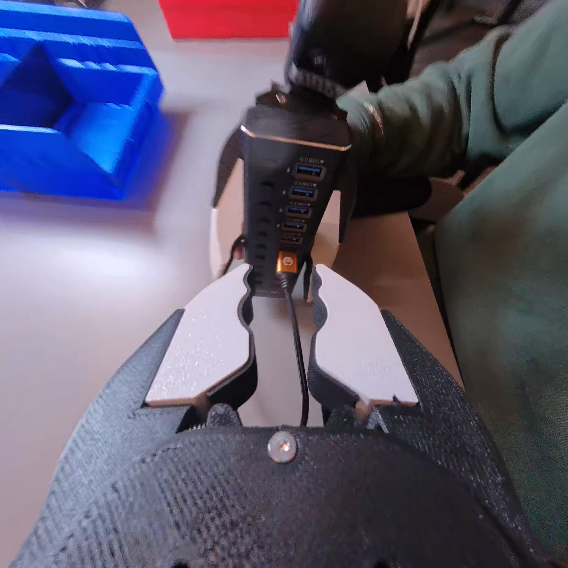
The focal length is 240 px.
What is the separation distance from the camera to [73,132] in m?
0.354

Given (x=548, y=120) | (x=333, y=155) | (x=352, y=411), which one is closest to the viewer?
(x=352, y=411)

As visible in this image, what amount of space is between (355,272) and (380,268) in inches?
1.30

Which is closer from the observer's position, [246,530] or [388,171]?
[246,530]

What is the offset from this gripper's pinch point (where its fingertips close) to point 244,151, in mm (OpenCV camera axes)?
(-19, -54, -30)

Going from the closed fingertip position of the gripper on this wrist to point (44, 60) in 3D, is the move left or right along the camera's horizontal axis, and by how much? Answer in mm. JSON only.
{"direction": "left", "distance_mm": 326}

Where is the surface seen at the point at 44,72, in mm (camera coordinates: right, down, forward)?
(-329, -290, 328)

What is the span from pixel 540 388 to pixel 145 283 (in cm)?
37.7

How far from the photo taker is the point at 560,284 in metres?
0.180

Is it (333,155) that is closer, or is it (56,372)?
(333,155)

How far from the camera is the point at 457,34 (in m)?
2.039

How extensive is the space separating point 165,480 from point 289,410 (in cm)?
20.5

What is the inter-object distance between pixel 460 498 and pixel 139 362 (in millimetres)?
82

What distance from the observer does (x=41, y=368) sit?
0.233 m

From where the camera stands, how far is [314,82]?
14.9 cm

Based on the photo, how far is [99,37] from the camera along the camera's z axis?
1.033ft

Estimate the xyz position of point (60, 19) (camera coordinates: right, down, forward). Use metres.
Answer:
(-0.278, -0.330, 0.297)

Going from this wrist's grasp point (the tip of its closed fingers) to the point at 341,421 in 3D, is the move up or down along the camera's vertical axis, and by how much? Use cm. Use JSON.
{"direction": "down", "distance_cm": 4.2}

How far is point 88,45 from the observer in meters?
0.314

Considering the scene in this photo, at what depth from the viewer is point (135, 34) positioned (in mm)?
307

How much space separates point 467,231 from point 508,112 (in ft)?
0.439

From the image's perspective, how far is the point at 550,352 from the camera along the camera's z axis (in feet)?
0.596

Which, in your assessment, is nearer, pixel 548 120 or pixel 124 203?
pixel 548 120

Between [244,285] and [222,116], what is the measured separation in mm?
404

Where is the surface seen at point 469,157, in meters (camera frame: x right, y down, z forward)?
(0.242, -0.165, 0.311)

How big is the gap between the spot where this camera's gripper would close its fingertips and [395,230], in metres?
0.239

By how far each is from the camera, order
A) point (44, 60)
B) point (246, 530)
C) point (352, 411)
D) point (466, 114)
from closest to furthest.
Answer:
point (246, 530)
point (352, 411)
point (466, 114)
point (44, 60)
